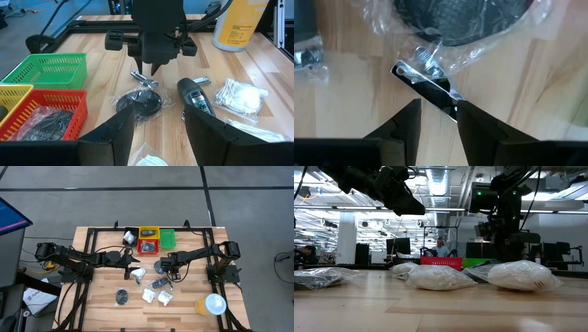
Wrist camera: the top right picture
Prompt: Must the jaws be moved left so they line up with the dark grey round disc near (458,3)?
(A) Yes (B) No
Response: B

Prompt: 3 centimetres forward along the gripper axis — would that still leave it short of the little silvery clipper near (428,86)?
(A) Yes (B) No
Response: B

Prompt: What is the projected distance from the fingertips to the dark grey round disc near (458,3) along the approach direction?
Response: 18 millimetres.

